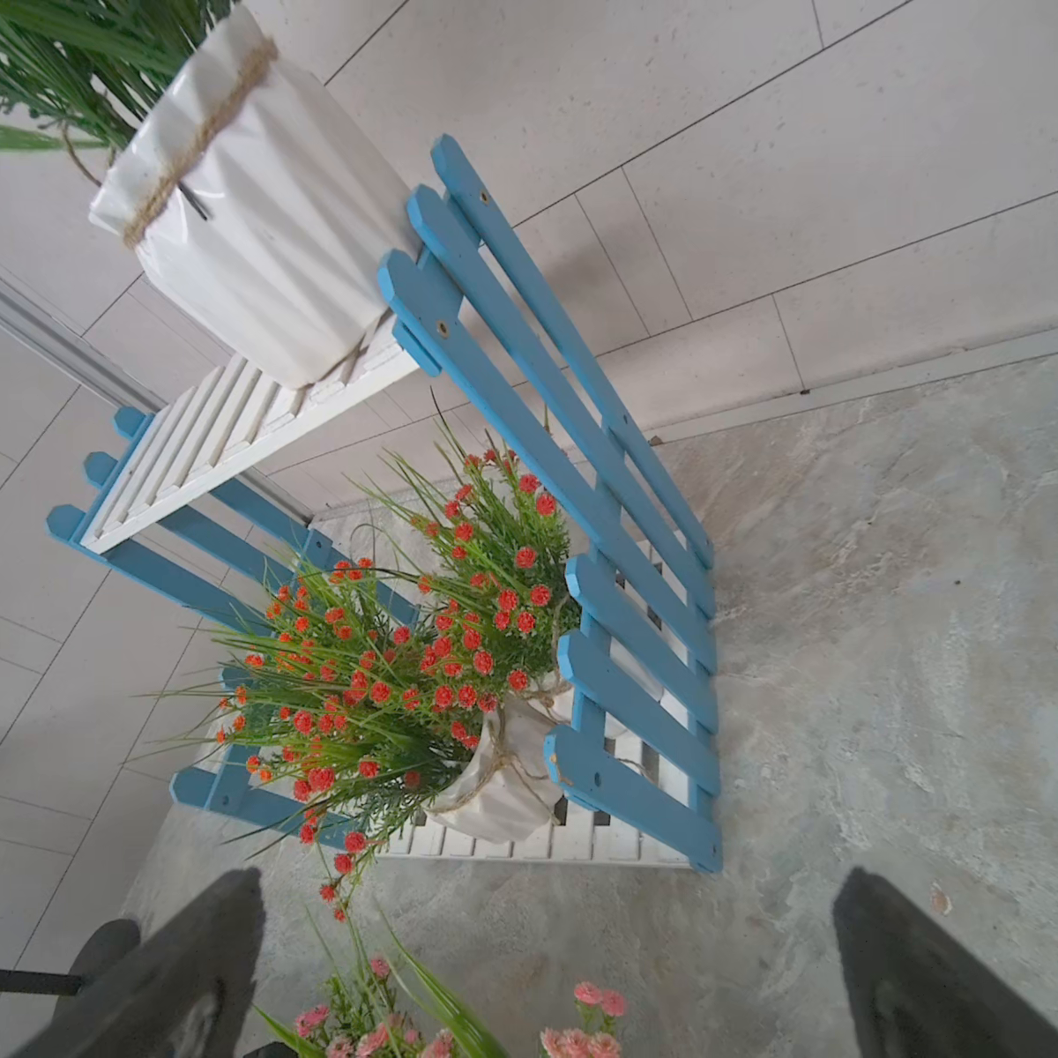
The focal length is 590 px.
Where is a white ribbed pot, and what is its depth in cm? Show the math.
Location: (265, 258)
Edge pixels: (173, 300), (351, 120)
Size in pixels = sqrt((351 - 173)**2 + (300 - 120)**2) = 253 px
Actual size ~ 8.6 cm
Depth = focal length * actual size / size in pixels = 590 * 8.6 / 253 = 20.1 cm
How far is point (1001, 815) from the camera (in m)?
0.274
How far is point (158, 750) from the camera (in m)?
0.790
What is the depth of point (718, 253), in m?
0.416
